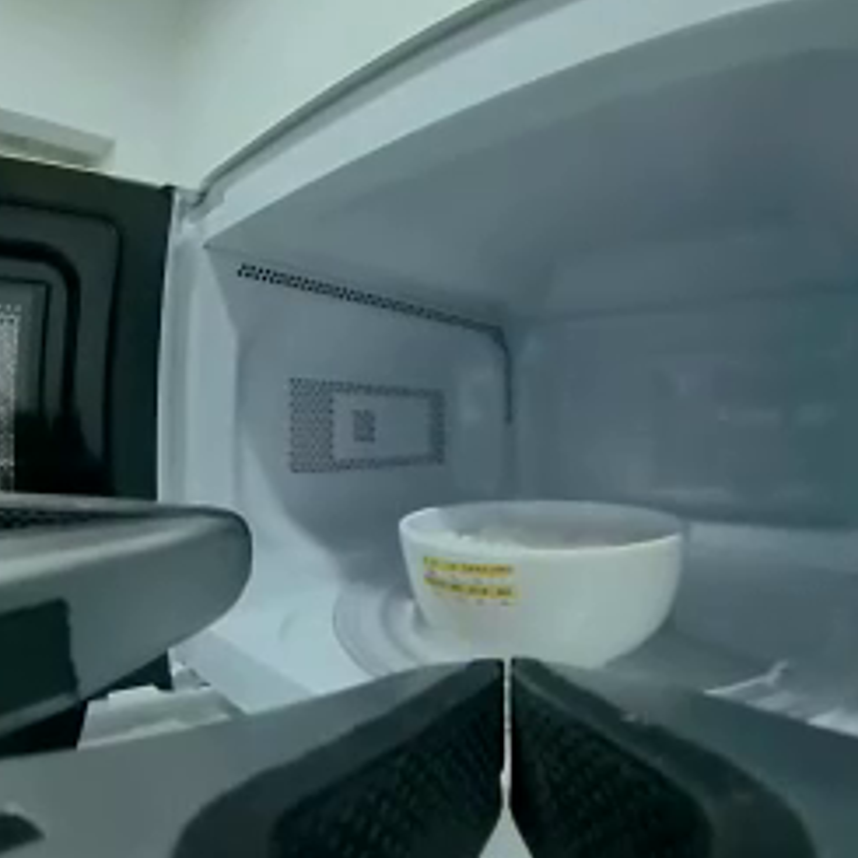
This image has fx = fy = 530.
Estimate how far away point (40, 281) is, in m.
0.177
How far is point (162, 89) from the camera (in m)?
1.938
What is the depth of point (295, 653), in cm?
19.3
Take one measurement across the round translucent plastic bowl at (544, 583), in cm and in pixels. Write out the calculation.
Real size: about 7.8 cm
Edge pixels: (411, 583), (677, 583)
Apparent size = 677 - 411 = 266 px
